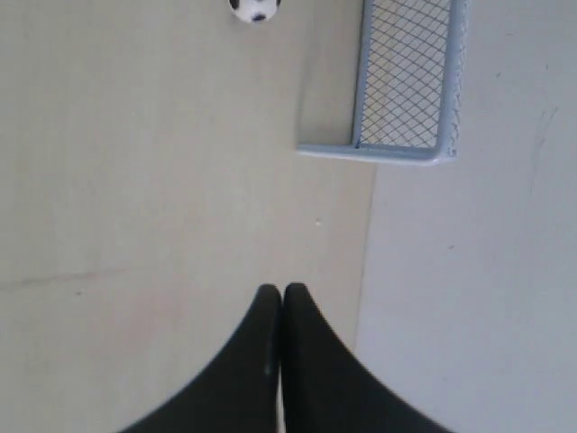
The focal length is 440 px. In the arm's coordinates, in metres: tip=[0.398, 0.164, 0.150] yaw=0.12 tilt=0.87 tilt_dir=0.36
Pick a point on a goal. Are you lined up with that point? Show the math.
Goal: pixel (379, 152)
Spot straight below the gripper: (33, 218)
Error right in the image ≈ 0.198 m
Error up in the image ≈ 0.031 m
Image right, in the arm's axes = (cos(yaw), sin(yaw)) = (cos(0.12), sin(0.12)) = (0.993, 0.120)
Image up, in the arm's axes = (-sin(yaw), cos(yaw)) = (-0.120, 0.993)
Move = error right · image right + error up · image up = 0.198 · (0.993, 0.120) + 0.031 · (-0.120, 0.993) = (0.193, 0.055) m
Target = tip + move = (0.398, 0.164) + (0.193, 0.055) = (0.591, 0.219) m
Length of the move = √(0.193² + 0.055²) = 0.201 m
Lined up (within 0.02 m)? 0.201 ≥ 0.02, so no
